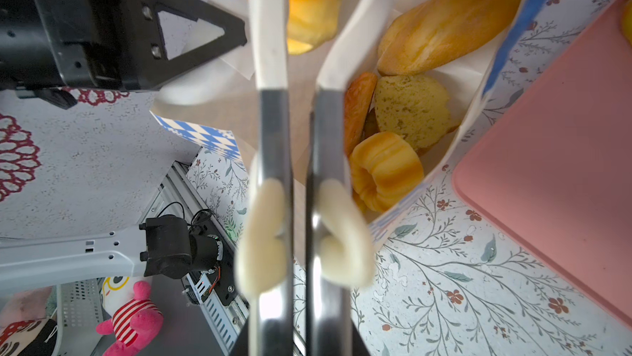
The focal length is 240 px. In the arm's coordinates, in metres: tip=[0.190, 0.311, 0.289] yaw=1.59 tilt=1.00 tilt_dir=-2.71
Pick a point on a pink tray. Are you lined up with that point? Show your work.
Pink tray: pixel (551, 176)
Spot straight below the gripper: (410, 292)
Gap right in the picture: about 0.168 m
Gap up in the picture: about 0.111 m
Picture right, in the arm's axes = (cos(yaw), sin(yaw)) = (cos(1.59), sin(1.59)) = (-0.019, 1.000)
Picture up, in the arm's axes = (-sin(yaw), cos(yaw)) = (-1.000, -0.019)
Move = gap right * picture right + gap up * picture up = 0.168 * (-0.019, 1.000) + 0.111 * (-1.000, -0.019) = (-0.114, 0.166) m
New position = tip + move = (0.190, 0.311) + (-0.114, 0.166) = (0.076, 0.477) m
Distance to move = sqrt((-0.114)^2 + 0.166^2) = 0.201 m
Lined up (within 0.02 m)? 0.201 >= 0.02, so no
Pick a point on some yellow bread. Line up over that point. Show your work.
Yellow bread: pixel (453, 23)
Spot straight below the gripper: (410, 292)
Gap right in the picture: about 0.101 m
Gap up in the picture: about 0.218 m
Picture right, in the arm's axes = (cos(yaw), sin(yaw)) = (cos(1.59), sin(1.59)) = (-0.019, 1.000)
Picture up, in the arm's axes = (-sin(yaw), cos(yaw)) = (-1.000, -0.019)
Move = gap right * picture right + gap up * picture up = 0.101 * (-0.019, 1.000) + 0.218 * (-1.000, -0.019) = (-0.220, 0.097) m
New position = tip + move = (0.190, 0.311) + (-0.220, 0.097) = (-0.030, 0.408) m
Distance to move = sqrt((-0.220)^2 + 0.097^2) = 0.240 m
Lined up before the move (within 0.02 m)? 0.240 >= 0.02, so no
